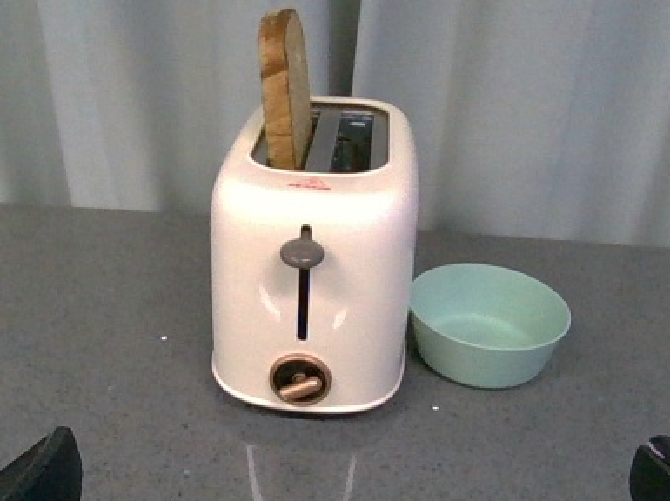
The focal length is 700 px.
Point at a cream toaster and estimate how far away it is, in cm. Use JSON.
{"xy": [314, 244], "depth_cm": 36.9}
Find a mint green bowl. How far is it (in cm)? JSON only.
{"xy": [488, 322], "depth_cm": 57.0}
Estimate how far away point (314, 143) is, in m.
0.481
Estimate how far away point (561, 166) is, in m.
0.674
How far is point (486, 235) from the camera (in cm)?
73.5
